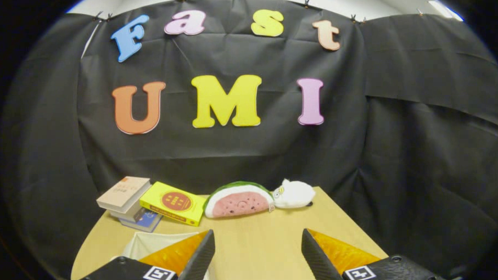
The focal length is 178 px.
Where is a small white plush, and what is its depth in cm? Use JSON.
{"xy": [294, 194], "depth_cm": 73.5}
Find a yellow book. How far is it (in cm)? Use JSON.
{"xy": [172, 203], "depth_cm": 62.6}
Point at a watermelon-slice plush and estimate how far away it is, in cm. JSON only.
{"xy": [239, 200], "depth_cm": 68.3}
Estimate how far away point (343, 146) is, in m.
1.042
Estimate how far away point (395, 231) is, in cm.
72.5
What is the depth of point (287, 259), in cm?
46.5
